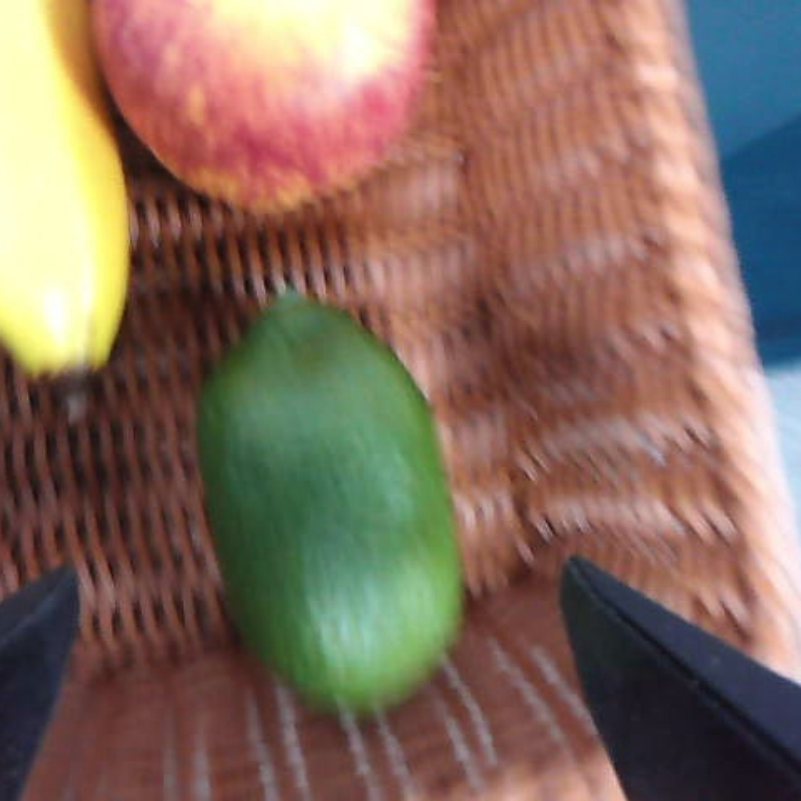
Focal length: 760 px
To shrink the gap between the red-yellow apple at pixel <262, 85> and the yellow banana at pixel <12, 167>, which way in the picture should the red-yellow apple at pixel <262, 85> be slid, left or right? left
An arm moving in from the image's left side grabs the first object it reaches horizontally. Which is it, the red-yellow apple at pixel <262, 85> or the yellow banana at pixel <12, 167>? the yellow banana
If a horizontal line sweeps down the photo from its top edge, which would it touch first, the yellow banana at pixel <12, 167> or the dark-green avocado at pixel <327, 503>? the yellow banana
